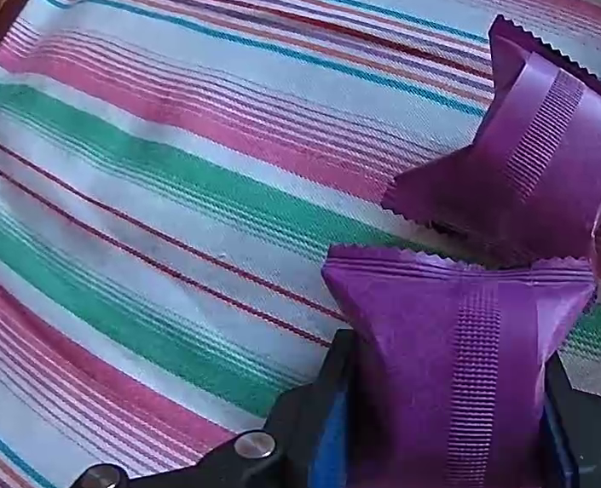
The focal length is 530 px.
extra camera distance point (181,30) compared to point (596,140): 8 cm
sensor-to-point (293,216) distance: 14 cm
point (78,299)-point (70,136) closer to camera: point (78,299)
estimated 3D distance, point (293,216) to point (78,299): 7 cm
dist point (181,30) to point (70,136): 5 cm
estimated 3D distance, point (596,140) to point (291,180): 8 cm
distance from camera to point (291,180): 15 cm
